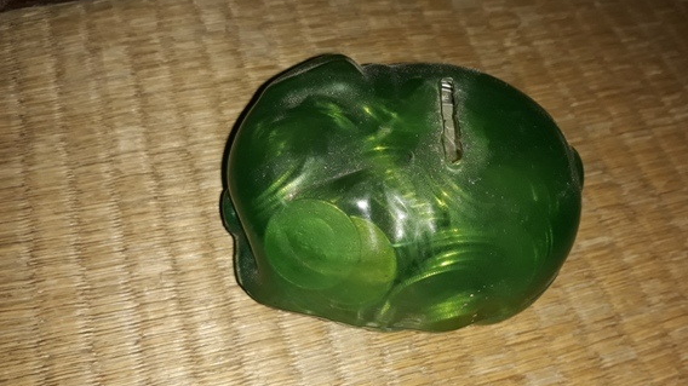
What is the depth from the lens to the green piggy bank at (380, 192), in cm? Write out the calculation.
Edges: (221, 192), (582, 192)
True size across the line of sight ≈ 11.8 cm
Apparent size = 582 − 221 = 361 px
Focal length ≈ 600 px
Depth = focal length × true size / apparent size = 600 × 11.8 / 361 = 19.6 cm
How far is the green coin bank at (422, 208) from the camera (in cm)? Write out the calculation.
Edges: (221, 192), (582, 192)
True size across the line of sight ≈ 11.8 cm
Apparent size = 582 − 221 = 361 px
Depth = focal length × true size / apparent size = 600 × 11.8 / 361 = 19.6 cm
